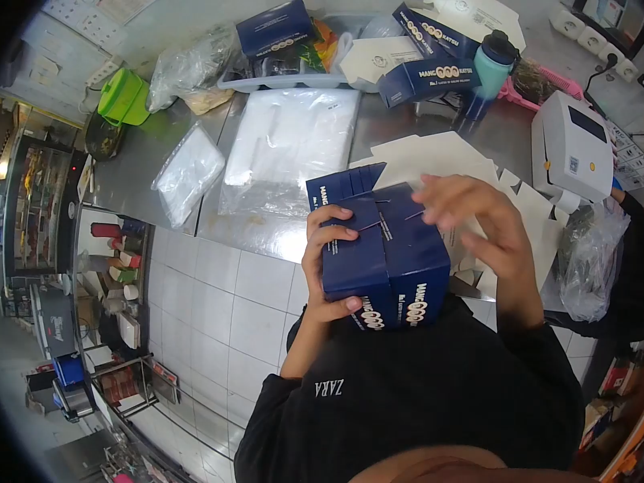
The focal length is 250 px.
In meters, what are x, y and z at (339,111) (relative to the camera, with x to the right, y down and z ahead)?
(0.036, -0.313, 0.539)

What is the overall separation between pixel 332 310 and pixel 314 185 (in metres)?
0.27

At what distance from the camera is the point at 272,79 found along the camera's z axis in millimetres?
576

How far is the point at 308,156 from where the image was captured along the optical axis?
1.825ft

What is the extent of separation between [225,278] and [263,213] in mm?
1207

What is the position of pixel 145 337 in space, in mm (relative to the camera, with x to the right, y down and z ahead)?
(-1700, 896, 1782)

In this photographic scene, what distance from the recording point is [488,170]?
43.8cm

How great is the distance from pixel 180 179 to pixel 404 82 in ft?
2.18

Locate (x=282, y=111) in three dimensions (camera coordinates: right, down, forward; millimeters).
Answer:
(-112, -343, 586)

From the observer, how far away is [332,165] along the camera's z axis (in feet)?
1.78

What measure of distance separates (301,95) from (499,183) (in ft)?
1.77

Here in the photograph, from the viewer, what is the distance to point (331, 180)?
0.43 m

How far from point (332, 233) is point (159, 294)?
7.218 feet

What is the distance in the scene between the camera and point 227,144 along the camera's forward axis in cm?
78.1

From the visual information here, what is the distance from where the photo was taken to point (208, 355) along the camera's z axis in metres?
1.65

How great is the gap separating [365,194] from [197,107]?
0.71 meters

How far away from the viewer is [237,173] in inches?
24.22

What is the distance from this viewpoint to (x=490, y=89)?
0.35 metres
